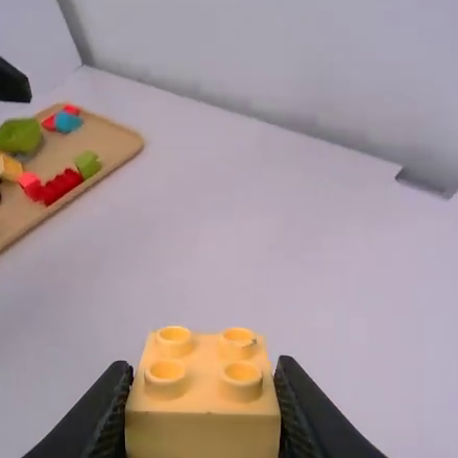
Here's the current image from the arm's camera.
In gripper coordinates, the offset from the fingertips to the yellow four-stud block at <202, 440> is 0.0 cm left, 0.1 cm down and 1.4 cm back.
